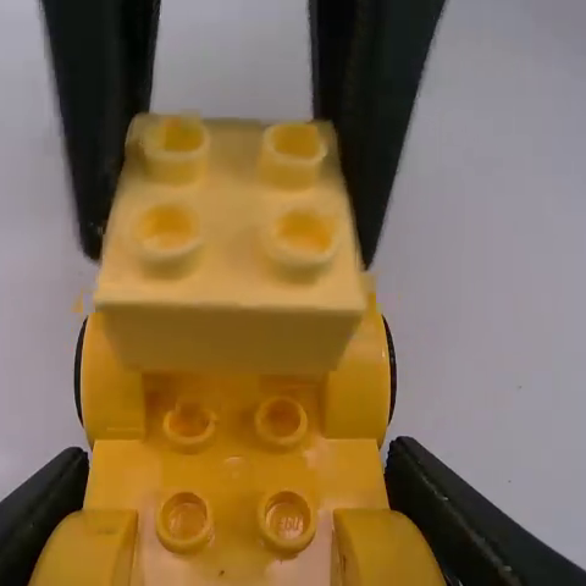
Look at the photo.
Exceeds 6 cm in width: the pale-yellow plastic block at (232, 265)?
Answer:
no
